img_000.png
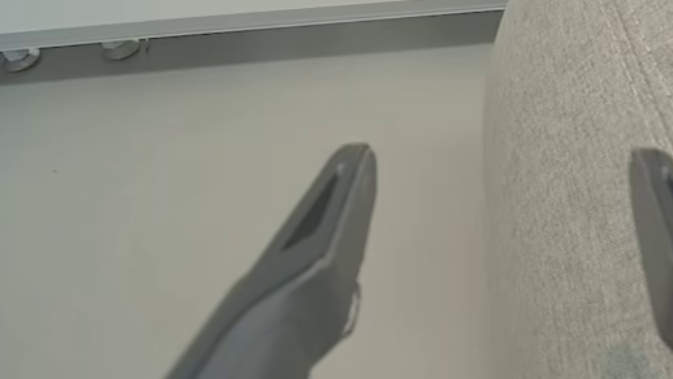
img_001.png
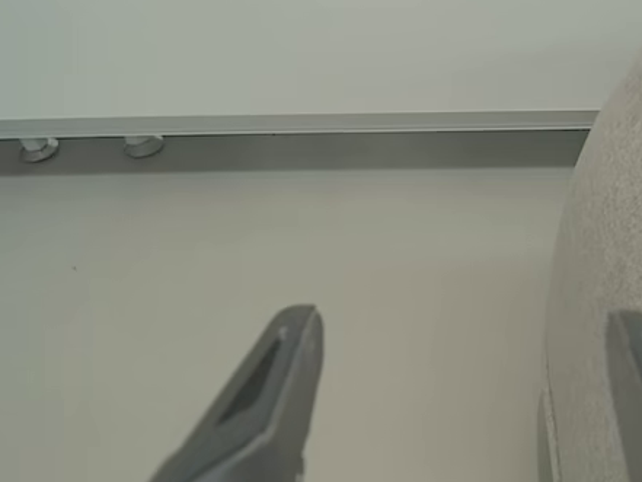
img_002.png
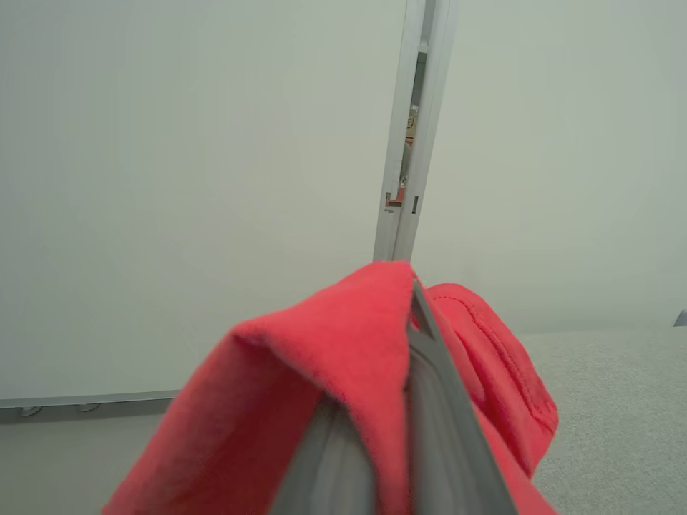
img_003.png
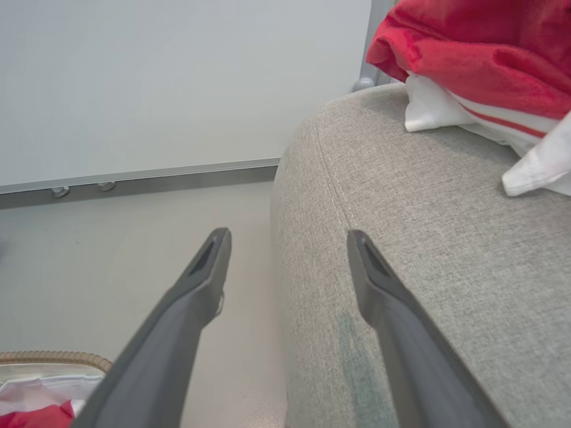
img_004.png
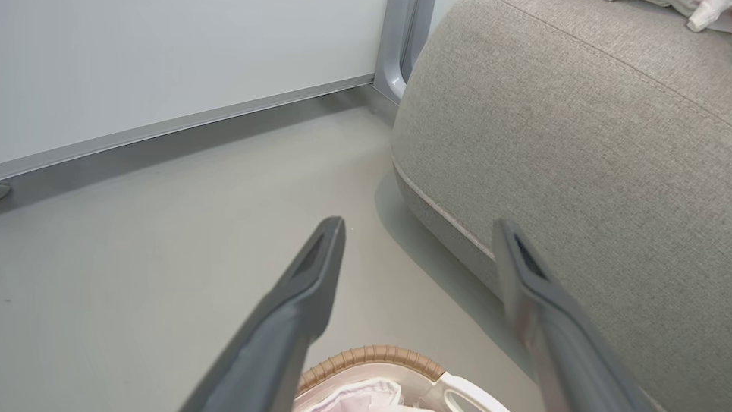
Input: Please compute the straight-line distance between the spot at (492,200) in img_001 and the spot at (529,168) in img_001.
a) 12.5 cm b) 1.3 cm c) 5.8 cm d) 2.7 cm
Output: c) 5.8 cm
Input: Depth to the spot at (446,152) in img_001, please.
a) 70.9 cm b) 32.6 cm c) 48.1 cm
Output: a) 70.9 cm
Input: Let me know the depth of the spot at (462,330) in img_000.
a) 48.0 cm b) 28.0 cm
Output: a) 48.0 cm
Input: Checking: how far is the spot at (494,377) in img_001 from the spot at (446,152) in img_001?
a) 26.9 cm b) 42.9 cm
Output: a) 26.9 cm
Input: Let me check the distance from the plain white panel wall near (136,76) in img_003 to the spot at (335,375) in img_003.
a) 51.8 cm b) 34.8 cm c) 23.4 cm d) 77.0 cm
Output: a) 51.8 cm
